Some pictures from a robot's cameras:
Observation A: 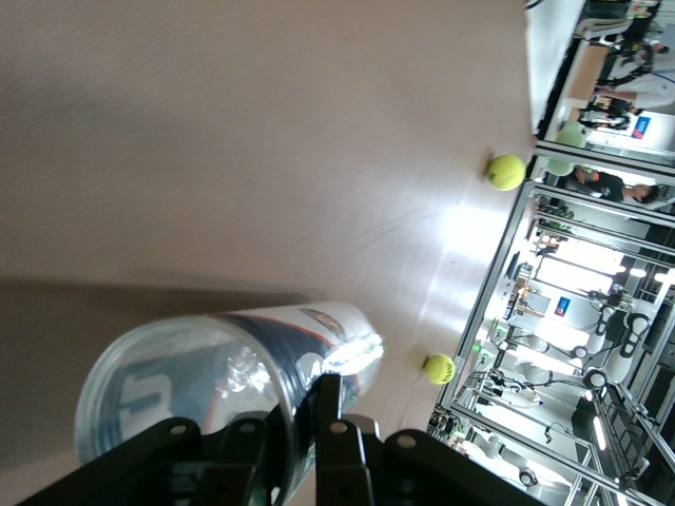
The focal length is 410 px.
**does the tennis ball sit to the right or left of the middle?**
Right.

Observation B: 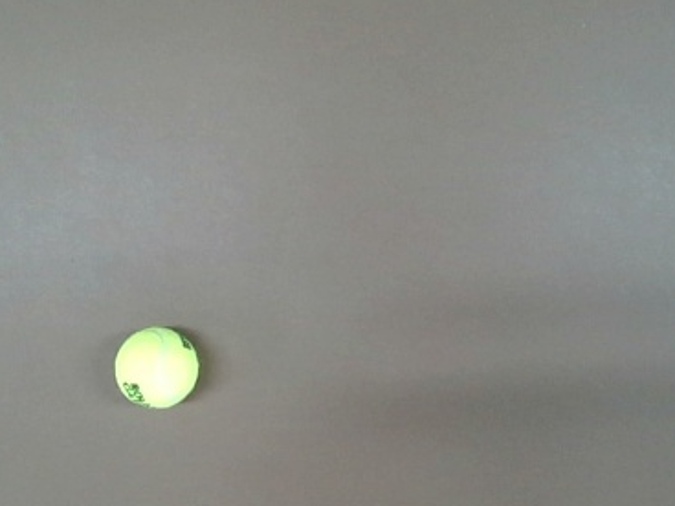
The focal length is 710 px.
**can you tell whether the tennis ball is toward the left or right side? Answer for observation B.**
Left.

